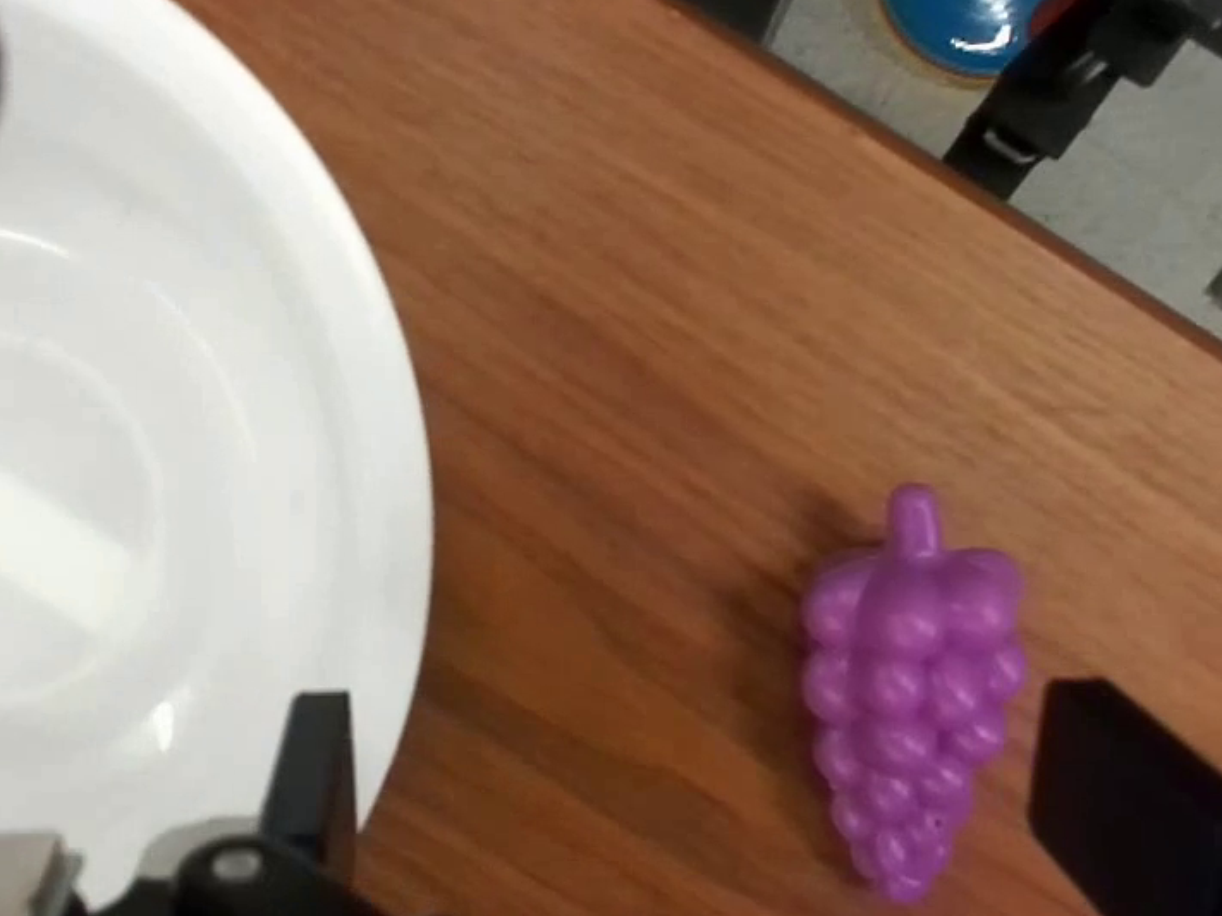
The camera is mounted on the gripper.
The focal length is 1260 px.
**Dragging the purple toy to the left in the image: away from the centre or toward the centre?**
toward the centre

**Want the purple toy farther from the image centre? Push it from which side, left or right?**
left

